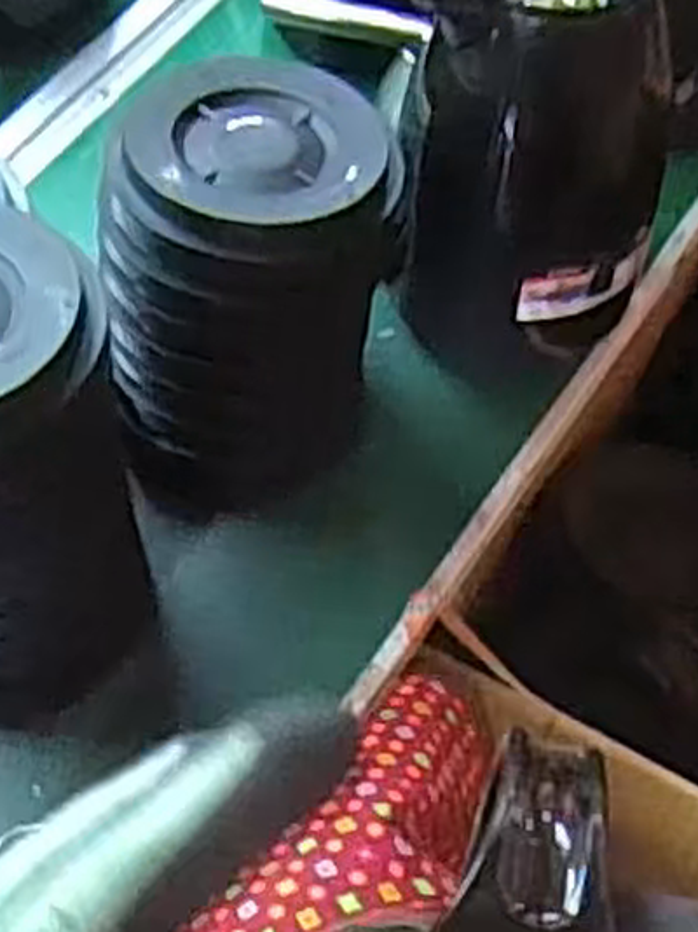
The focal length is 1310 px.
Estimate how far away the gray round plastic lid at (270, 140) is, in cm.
54.6
